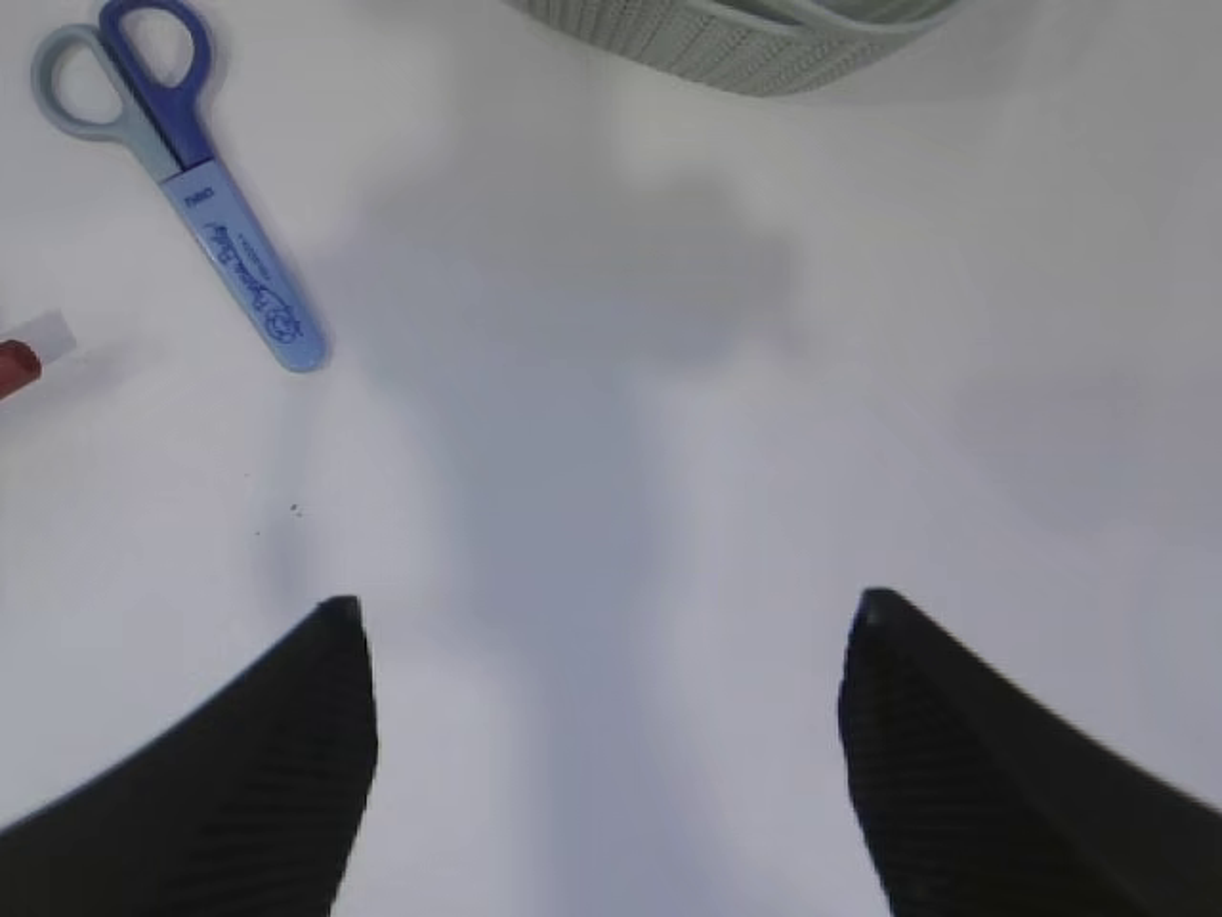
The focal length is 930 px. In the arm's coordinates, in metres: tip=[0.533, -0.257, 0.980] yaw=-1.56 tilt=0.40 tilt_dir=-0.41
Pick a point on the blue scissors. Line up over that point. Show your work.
Blue scissors: at (182, 163)
Where the gripper would land: (497, 462)
Error right in the image ≈ -0.093 m
Error up in the image ≈ 0.093 m
Image right, in the arm's axes = (cos(yaw), sin(yaw)) = (cos(-1.56), sin(-1.56)) = (0.011, -1.000)
Image up, in the arm's axes = (-sin(yaw), cos(yaw)) = (1.000, 0.011)
Move = error right * image right + error up * image up = -0.093 * (0.011, -1.000) + 0.093 * (1.000, 0.011) = (0.092, 0.094) m
Target = tip + move = (0.533, -0.257) + (0.092, 0.094) = (0.625, -0.163) m
Distance to move = sqrt(0.092^2 + 0.094^2) = 0.132 m
Lined up already (within 0.02 m)? 0.132 >= 0.02, so no
